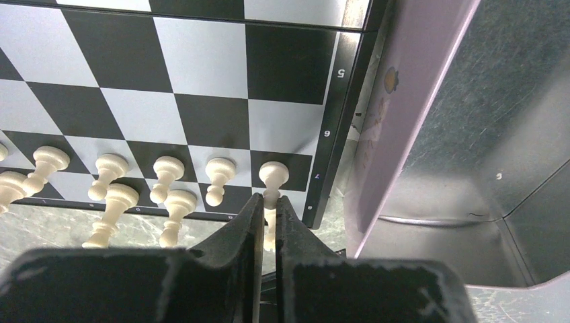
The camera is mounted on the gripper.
which one closer to camera, the spot at 245,67 or the spot at 111,196?
a) the spot at 245,67
b) the spot at 111,196
=> a)
How much further from the camera does the spot at 386,246 appear to be than the spot at 216,108?
a) 6.8 cm
b) 3.4 cm
c) 13.3 cm
=> a)
Checking: how far is the spot at 359,18 from my camera right now?
a) 5.1 cm
b) 9.5 cm
c) 17.9 cm
d) 33.7 cm
=> b)
Camera-to-spot at 481,260 range?
a) 40.2 cm
b) 8.4 cm
c) 3.9 cm
d) 18.4 cm
=> d)
How long would a straight line from the spot at 216,108 to the spot at 511,219 be?
a) 63.5 cm
b) 20.3 cm
c) 112.2 cm
d) 35.9 cm
=> b)
